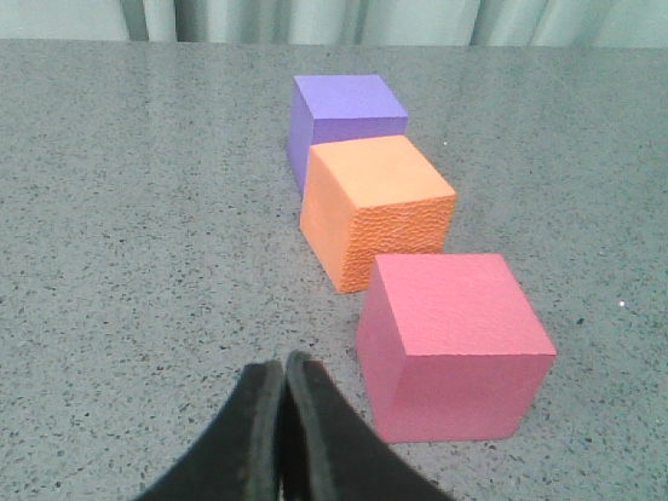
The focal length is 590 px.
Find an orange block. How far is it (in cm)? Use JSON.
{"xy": [375, 199], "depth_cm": 29.6}
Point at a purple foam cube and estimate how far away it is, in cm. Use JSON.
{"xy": [335, 108], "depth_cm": 37.0}
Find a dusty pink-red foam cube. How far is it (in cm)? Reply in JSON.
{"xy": [456, 351], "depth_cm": 22.4}
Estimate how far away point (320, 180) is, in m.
0.331
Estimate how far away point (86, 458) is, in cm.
24.4
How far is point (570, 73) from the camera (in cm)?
59.2
